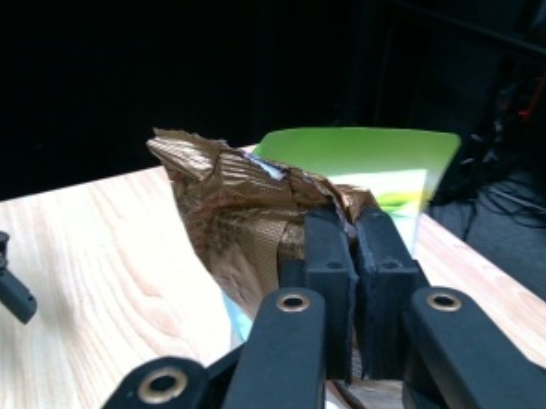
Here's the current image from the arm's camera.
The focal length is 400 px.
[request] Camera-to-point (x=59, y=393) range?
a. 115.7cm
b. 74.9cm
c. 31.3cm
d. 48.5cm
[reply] c
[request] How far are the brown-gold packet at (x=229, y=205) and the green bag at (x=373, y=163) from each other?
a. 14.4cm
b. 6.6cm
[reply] a
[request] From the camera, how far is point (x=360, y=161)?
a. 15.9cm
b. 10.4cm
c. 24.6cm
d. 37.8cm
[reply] c
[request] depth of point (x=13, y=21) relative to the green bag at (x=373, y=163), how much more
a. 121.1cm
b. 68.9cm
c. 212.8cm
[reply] b
